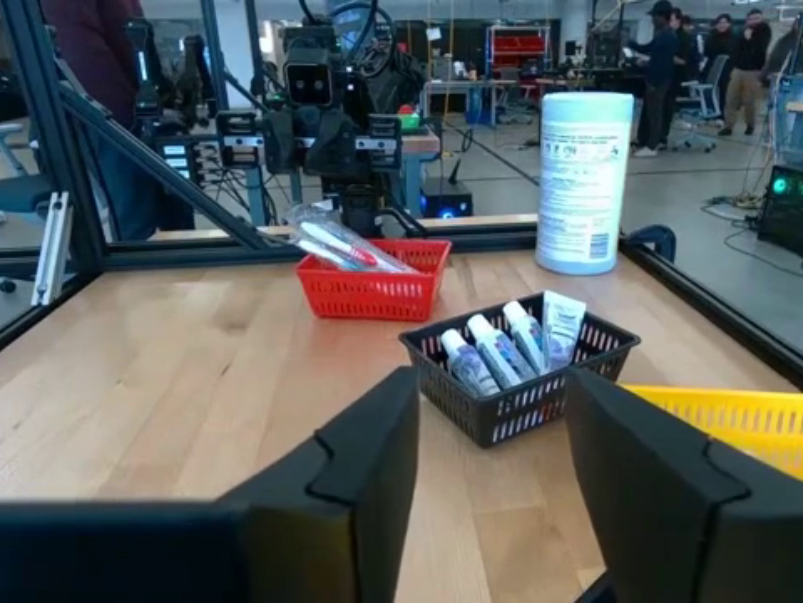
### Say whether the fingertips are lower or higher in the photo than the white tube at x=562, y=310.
lower

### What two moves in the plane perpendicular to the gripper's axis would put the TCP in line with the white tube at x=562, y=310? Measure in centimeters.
8.4 to the right, then 11.1 down

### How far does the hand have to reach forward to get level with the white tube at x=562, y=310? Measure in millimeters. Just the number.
320

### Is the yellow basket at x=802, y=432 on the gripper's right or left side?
right

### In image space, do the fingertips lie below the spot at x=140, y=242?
yes

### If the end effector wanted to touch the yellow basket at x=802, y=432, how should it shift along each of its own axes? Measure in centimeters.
20.8 to the right, then 13.9 down, then 18.7 forward

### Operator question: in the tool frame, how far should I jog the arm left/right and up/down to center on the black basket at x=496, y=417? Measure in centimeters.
2.1 to the right, then 14.7 down

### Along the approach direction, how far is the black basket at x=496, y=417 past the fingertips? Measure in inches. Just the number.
8.5

